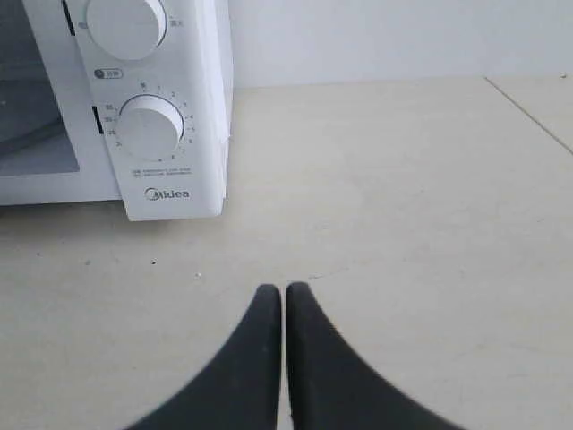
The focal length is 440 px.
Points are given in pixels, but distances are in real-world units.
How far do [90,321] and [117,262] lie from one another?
0.060 meters

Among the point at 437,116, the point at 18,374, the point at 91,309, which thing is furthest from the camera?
the point at 437,116

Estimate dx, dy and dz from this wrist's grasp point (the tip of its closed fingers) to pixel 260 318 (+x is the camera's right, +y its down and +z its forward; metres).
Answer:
(-0.005, -0.006, -0.026)

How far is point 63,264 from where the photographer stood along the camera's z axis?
1.236 ft

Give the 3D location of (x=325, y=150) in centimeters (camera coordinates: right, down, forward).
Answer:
(4.8, -5.5, 52.3)

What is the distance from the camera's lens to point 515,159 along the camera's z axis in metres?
0.501

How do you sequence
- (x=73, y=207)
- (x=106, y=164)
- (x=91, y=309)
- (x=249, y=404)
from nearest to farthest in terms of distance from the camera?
(x=249, y=404), (x=91, y=309), (x=106, y=164), (x=73, y=207)

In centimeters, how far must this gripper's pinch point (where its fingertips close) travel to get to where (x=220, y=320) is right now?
22.0

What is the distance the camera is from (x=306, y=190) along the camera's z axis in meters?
0.459

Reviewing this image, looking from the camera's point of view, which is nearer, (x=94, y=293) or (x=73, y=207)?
(x=94, y=293)

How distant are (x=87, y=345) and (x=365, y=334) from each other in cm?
19.6

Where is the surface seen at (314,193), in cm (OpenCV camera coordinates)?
(3.1, -0.3, 45.4)

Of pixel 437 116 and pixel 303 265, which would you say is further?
pixel 437 116

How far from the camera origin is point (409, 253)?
38.0 centimetres

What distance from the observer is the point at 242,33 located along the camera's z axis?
620mm

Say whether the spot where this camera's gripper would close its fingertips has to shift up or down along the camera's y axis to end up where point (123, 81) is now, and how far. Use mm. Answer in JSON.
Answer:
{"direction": "up", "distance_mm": 113}

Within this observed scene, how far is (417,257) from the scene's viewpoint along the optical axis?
37.6 cm

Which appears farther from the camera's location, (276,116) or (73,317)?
(276,116)

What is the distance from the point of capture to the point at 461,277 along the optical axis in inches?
14.08

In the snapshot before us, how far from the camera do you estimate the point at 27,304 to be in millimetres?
343

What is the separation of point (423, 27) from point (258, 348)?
0.645 meters

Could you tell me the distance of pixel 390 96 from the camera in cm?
64.3

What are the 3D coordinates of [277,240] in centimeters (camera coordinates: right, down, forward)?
(-0.6, 3.9, 39.7)

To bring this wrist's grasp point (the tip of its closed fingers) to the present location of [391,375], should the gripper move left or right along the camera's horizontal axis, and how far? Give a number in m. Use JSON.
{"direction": "right", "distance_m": 0.070}

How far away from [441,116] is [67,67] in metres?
0.457

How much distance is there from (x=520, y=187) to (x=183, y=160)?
0.339 metres

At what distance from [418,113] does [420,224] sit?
23.9 centimetres
